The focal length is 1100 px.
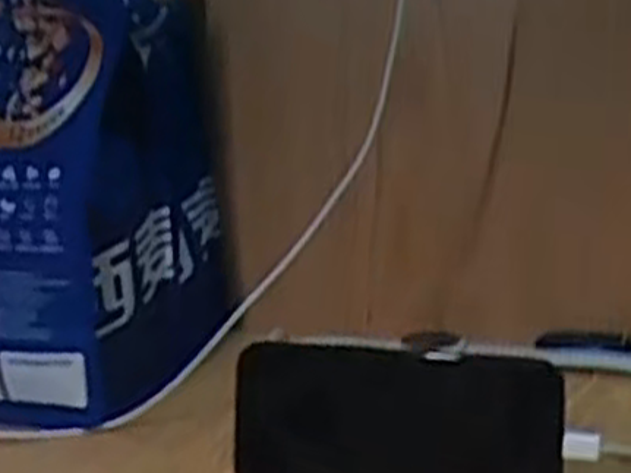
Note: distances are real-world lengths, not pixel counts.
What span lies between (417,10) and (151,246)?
231 millimetres

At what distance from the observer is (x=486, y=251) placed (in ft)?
2.39

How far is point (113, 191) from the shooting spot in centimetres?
61.8

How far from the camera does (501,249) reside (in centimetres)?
72.2

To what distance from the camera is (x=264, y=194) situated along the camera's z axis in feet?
2.85

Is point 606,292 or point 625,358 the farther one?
point 606,292

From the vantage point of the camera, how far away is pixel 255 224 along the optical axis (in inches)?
36.03

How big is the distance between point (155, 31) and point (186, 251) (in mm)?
141

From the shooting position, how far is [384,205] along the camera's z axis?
2.377 feet

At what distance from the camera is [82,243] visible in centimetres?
58.1

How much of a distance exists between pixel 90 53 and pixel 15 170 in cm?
7.6

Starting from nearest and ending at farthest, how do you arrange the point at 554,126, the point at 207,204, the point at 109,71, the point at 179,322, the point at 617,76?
the point at 617,76 < the point at 554,126 < the point at 109,71 < the point at 179,322 < the point at 207,204

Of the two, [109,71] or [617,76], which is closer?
[617,76]

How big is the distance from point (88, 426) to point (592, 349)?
11.34 inches

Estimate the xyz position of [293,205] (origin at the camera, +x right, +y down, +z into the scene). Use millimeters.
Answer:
(-17, -24, 866)

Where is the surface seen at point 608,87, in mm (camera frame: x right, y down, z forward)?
(125, -64, 466)

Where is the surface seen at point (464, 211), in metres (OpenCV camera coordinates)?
(0.095, -0.016, 0.698)

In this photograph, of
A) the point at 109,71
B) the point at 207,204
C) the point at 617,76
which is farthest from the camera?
the point at 207,204

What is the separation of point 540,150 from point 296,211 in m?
0.32

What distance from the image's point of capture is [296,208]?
0.87 metres

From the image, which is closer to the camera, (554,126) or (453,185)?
(554,126)

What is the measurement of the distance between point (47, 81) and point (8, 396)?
0.575ft

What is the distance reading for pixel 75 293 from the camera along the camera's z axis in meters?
0.59
